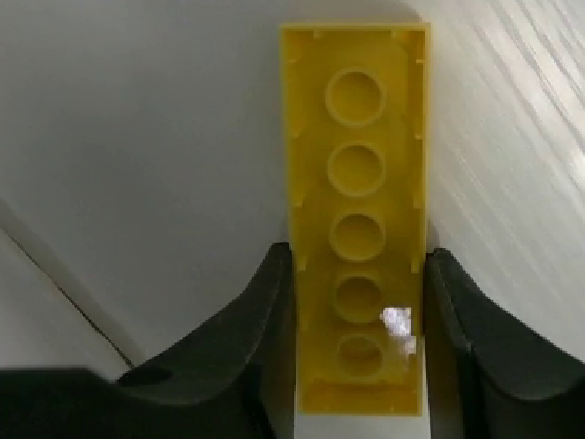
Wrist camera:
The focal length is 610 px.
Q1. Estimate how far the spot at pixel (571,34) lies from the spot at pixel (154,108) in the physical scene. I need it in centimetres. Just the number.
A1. 9.7

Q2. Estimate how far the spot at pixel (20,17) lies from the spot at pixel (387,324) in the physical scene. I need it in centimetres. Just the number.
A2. 11.0

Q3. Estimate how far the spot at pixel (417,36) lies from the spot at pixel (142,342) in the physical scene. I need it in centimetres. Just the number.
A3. 10.7

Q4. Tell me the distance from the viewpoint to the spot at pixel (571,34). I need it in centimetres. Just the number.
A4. 12.3

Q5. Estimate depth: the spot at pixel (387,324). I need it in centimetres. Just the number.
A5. 14.3

